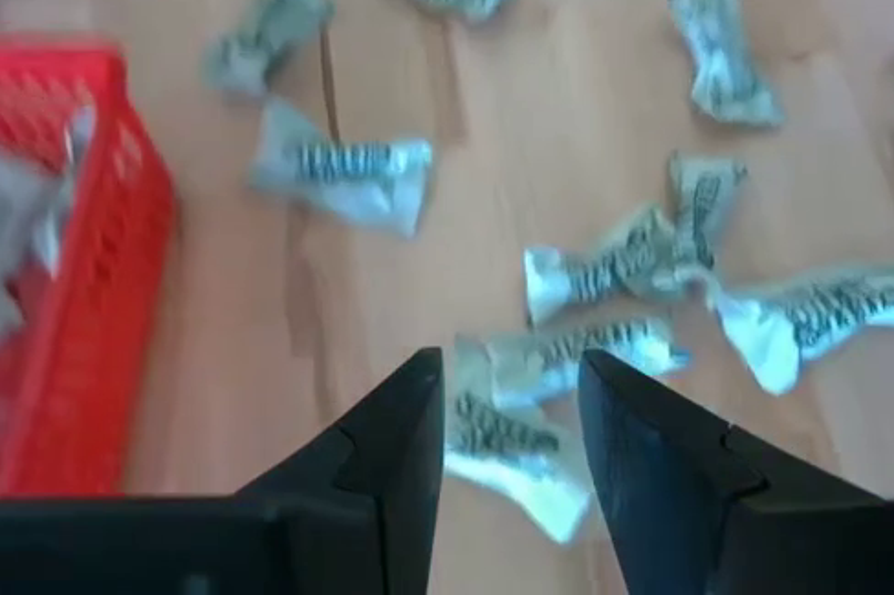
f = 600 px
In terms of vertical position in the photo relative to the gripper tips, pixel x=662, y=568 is further down.
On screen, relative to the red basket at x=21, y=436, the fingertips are higher.
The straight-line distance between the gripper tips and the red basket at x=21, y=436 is 0.104 meters.
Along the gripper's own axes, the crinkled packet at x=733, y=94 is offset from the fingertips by 0.079 meters right, 0.044 meters up and 0.106 meters forward.
